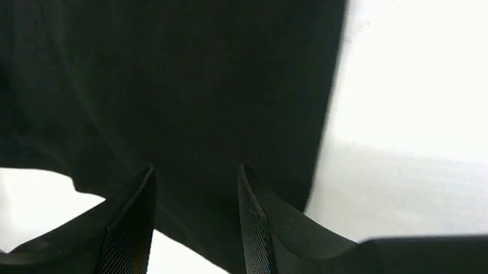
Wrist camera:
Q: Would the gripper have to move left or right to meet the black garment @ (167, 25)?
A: Left.
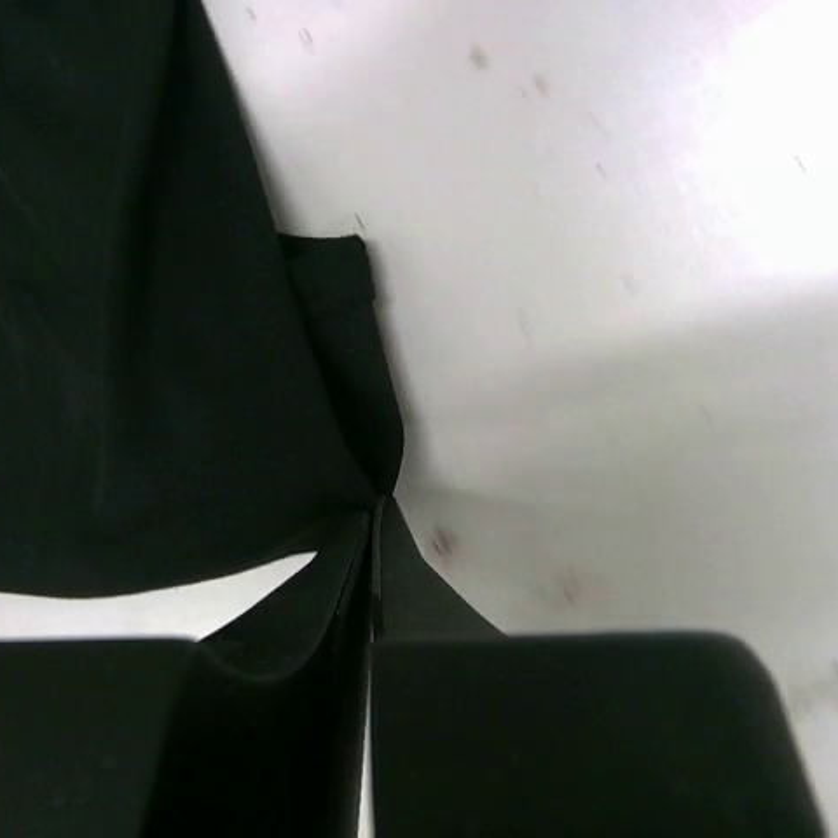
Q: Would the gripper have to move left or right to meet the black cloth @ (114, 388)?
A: Left.
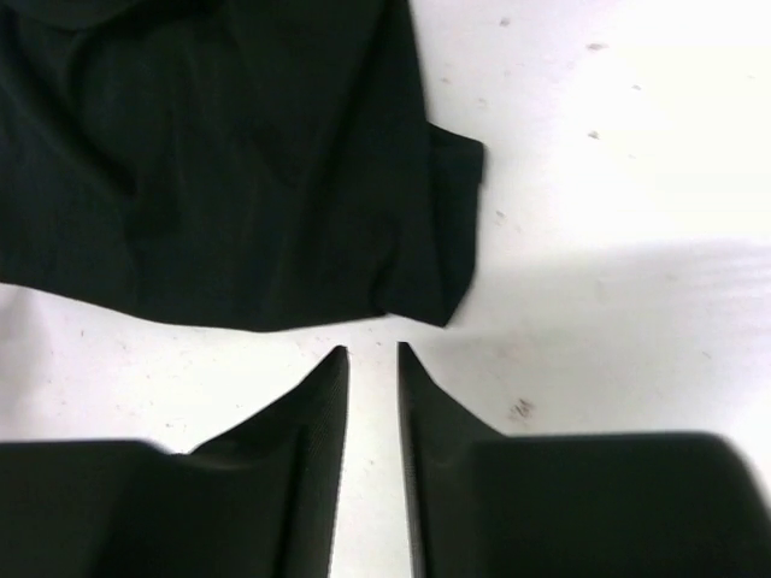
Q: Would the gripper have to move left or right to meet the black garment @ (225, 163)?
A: Left.
